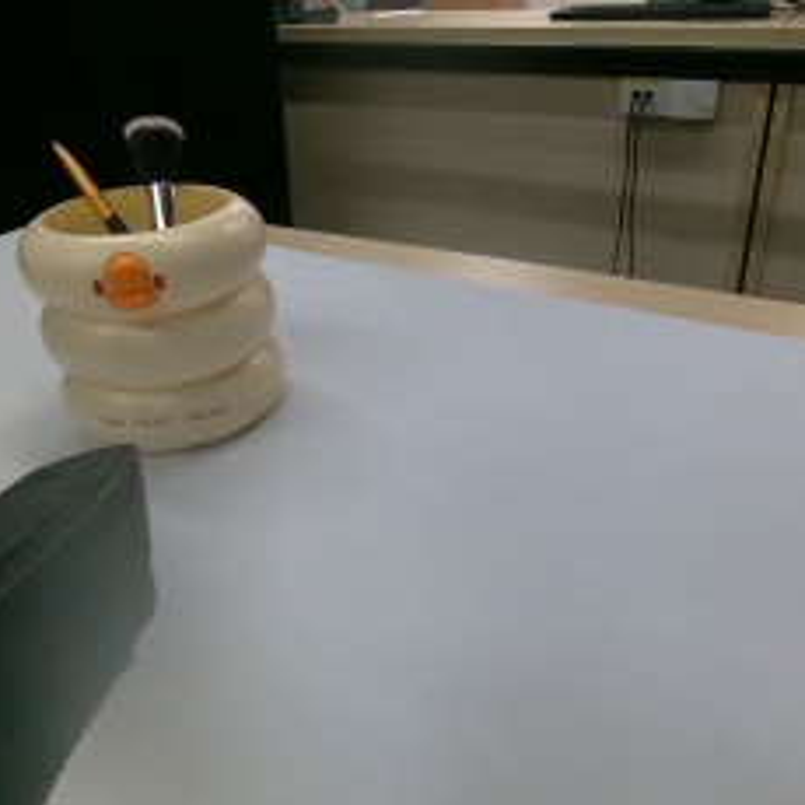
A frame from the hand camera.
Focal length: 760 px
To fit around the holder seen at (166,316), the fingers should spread 98 mm.
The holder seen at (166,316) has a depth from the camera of 307 mm.
